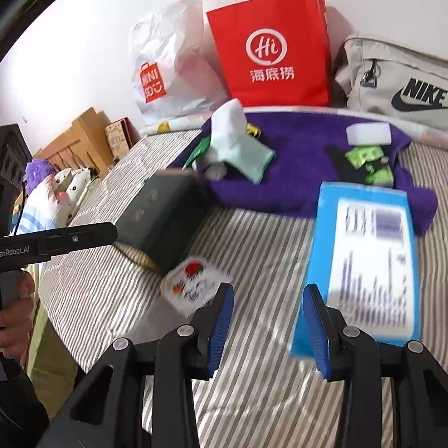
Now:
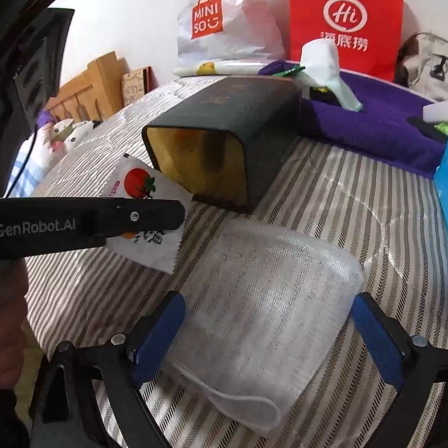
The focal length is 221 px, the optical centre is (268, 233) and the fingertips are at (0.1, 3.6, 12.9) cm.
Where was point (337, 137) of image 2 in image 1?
[236, 204]
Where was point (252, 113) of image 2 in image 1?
[155, 224]
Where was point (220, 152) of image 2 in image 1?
[141, 255]
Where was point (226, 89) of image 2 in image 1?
[147, 197]
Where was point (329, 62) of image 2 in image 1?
[229, 131]
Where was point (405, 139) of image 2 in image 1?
[284, 197]
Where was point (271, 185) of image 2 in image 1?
[186, 255]
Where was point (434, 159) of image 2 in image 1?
[315, 205]
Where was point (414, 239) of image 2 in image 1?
[276, 289]
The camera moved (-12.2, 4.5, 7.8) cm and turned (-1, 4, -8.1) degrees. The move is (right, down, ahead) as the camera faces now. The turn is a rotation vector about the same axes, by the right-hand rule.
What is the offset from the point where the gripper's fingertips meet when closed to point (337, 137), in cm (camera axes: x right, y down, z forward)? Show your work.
In image 1: (236, 204)
Lens distortion: too large to triangulate
Depth by eye ≈ 19.1 cm
Right of the camera ≈ 6.7 cm
Down from the camera ≈ -9.2 cm
From the fingertips = (right, down, depth) - fingertips = (6.7, -9.2, 19.1) - (0.1, 3.6, 12.9) = (6.6, -12.8, 6.2) cm
Between the fingers? no
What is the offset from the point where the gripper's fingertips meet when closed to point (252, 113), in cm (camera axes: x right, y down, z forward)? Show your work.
In image 1: (155, 224)
Lens distortion: too large to triangulate
Depth by eye ≈ 11.7 cm
Right of the camera ≈ -1.0 cm
Down from the camera ≈ -7.1 cm
From the fingertips = (right, down, depth) - fingertips = (-1.0, -7.1, 11.7) - (0.1, 3.6, 12.9) = (-1.1, -10.7, -1.2) cm
Between the fingers? no
